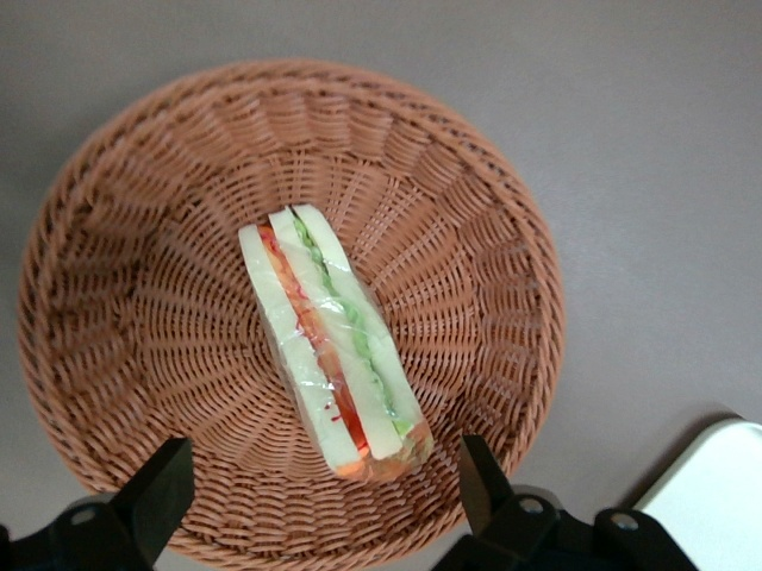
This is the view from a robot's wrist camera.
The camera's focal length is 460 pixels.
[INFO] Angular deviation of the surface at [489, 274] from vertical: 29 degrees
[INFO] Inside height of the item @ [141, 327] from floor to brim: 1.6 inches
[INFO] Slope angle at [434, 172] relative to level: 60 degrees
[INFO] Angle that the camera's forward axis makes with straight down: 13 degrees
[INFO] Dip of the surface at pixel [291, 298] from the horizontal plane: 51 degrees
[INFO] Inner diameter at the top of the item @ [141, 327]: 10.7 inches
